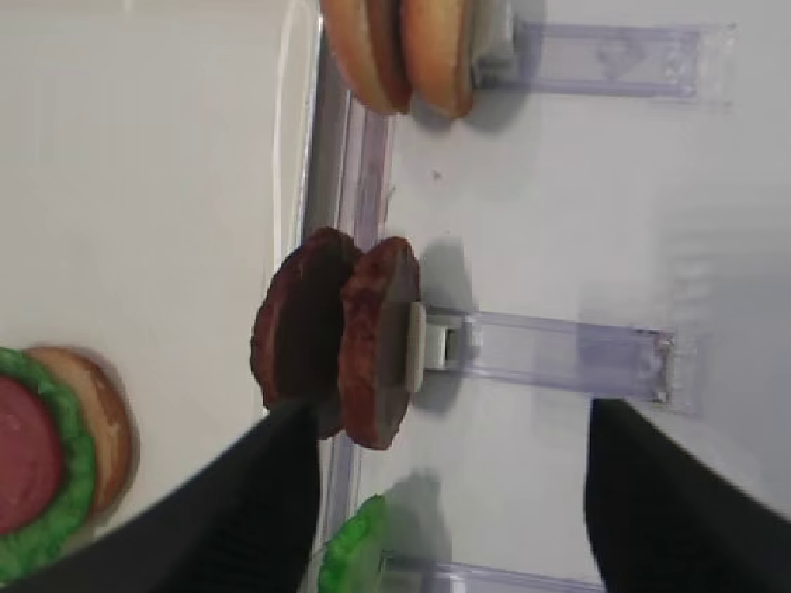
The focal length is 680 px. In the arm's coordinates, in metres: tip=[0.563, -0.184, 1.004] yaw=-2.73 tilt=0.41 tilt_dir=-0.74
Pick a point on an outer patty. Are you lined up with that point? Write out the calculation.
Outer patty: pixel (30, 437)
Going straight down, the gripper lands at: (525, 352)
Error right in the image ≈ -0.240 m
Error up in the image ≈ -0.044 m
Image right, in the arm's axes = (cos(yaw), sin(yaw)) = (cos(-2.73), sin(-2.73)) = (-0.916, -0.400)
Image up, in the arm's axes = (-sin(yaw), cos(yaw)) = (0.400, -0.916)
Move = error right · image right + error up · image up = -0.240 · (-0.916, -0.400) + (-0.044) · (0.400, -0.916) = (0.202, 0.136) m
Goal = tip + move = (0.563, -0.184) + (0.202, 0.136) = (0.765, -0.048) m
Length of the move = √(0.202² + 0.136²) = 0.244 m
Lined up (within 0.02 m)? 0.244 ≥ 0.02, so no
